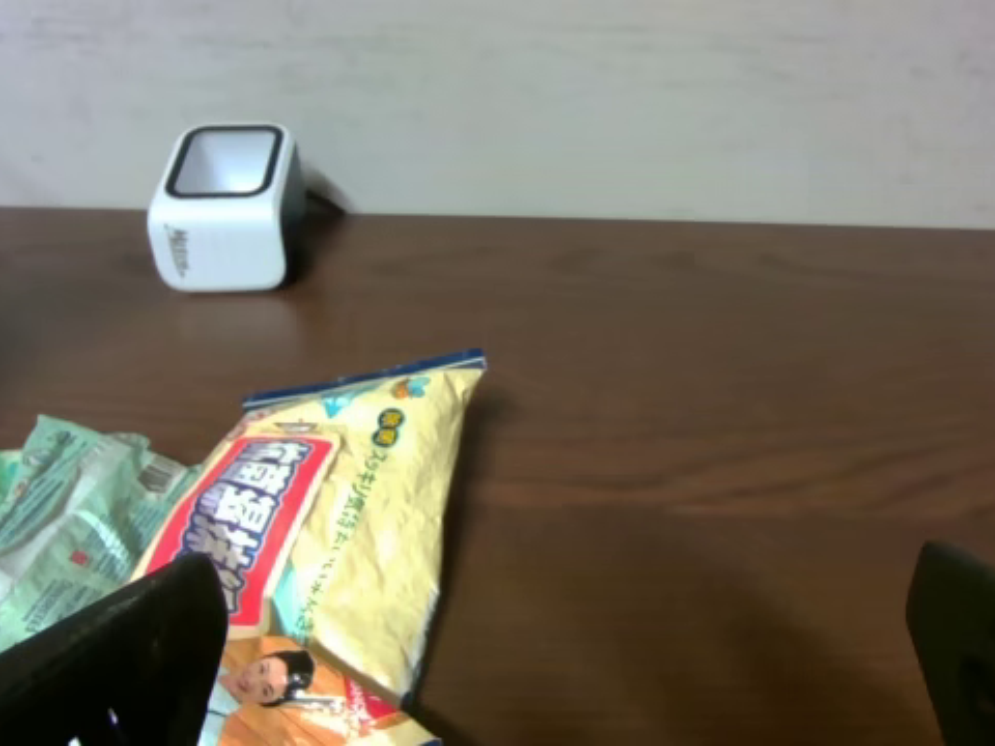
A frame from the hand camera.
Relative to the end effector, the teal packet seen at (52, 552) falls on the left.
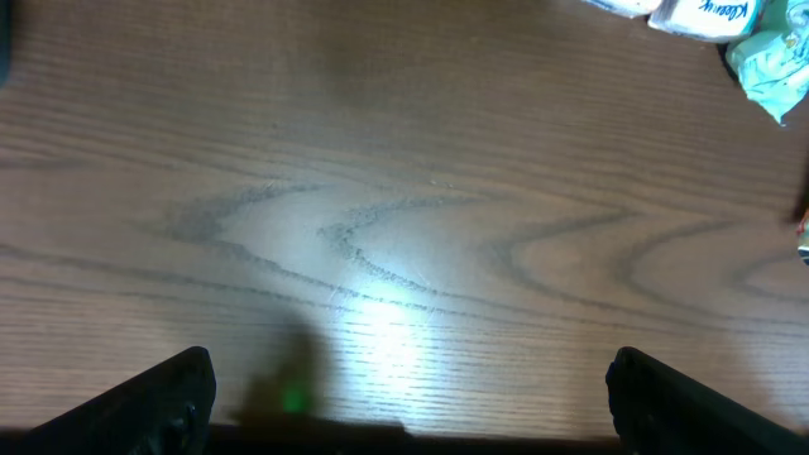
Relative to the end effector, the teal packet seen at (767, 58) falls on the right.
